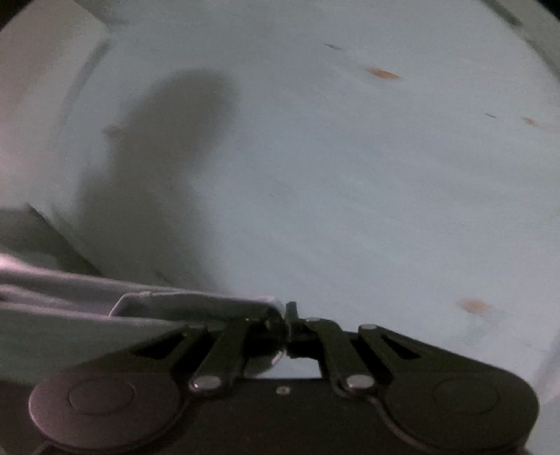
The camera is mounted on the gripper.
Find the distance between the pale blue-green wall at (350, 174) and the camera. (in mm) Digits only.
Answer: 430
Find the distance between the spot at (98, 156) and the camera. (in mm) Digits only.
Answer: 514
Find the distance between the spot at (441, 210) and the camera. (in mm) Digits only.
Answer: 410
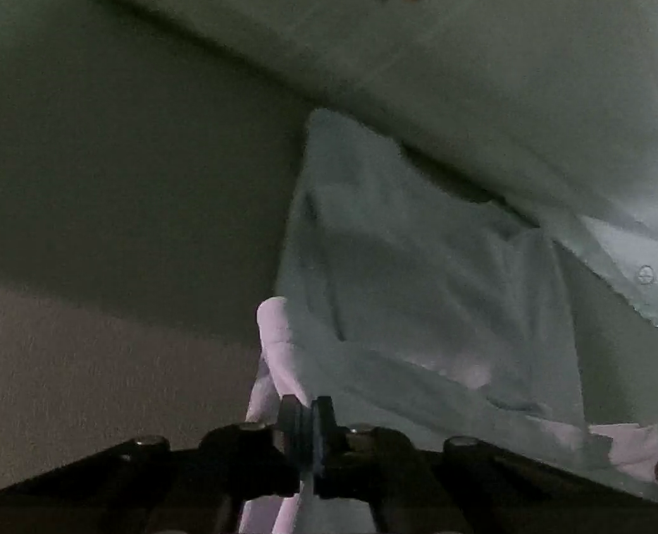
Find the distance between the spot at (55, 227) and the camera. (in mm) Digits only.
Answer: 231
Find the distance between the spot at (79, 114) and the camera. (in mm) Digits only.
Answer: 289
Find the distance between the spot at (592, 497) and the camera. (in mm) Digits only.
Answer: 66
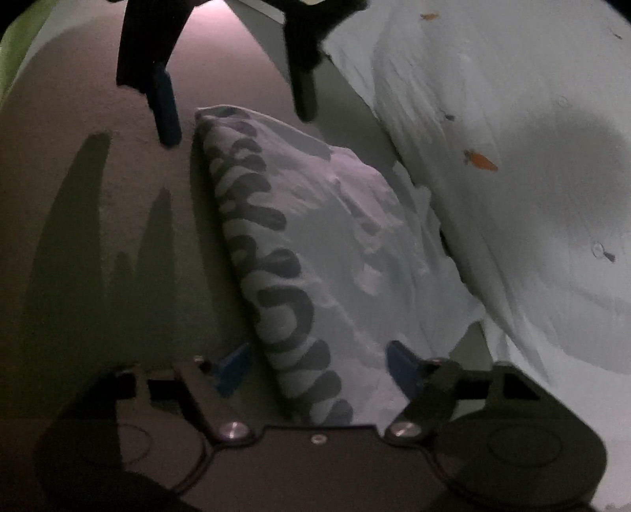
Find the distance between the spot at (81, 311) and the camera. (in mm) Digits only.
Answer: 113
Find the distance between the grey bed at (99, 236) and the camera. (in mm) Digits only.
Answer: 134
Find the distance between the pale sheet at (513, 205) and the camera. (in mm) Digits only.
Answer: 392
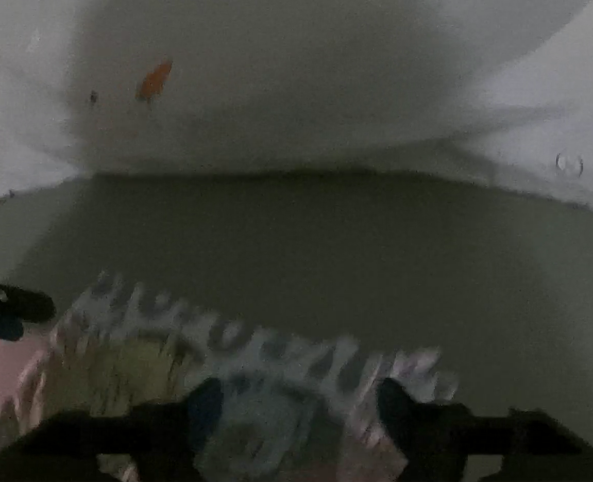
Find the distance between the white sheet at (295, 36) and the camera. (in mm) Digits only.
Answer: 284
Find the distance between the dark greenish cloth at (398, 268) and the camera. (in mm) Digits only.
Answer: 287
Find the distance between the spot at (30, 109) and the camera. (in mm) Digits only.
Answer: 438
